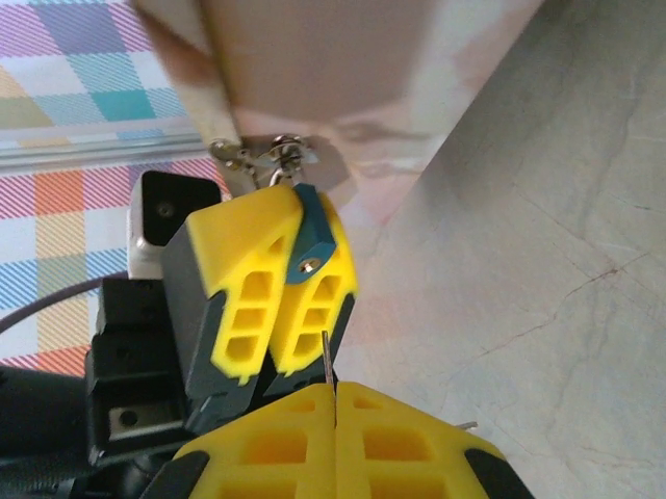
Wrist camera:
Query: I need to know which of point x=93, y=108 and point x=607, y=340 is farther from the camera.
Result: point x=93, y=108
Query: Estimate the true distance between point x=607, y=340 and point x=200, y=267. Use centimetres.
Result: around 14.0 cm
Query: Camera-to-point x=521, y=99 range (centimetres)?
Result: around 16.6 cm
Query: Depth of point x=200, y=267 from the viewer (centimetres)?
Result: around 12.5 cm
